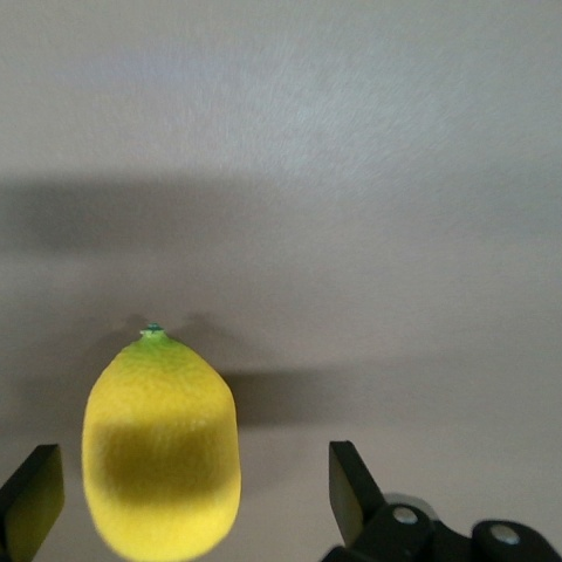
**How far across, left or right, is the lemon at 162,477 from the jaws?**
left 1.0 cm

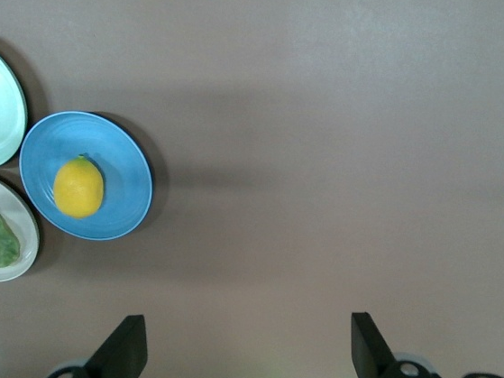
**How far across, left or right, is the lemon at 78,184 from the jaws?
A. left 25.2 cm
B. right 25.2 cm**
A. left 25.2 cm

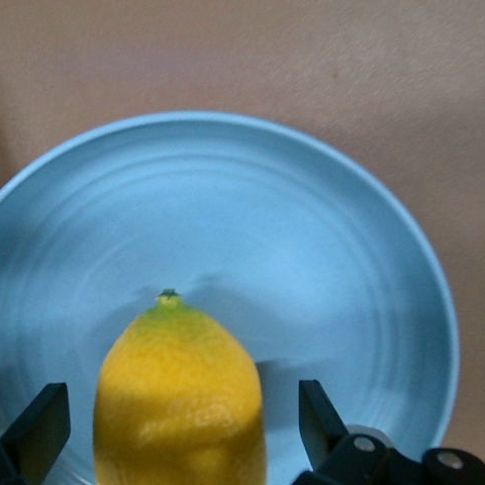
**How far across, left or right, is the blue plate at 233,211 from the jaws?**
right 2.0 cm

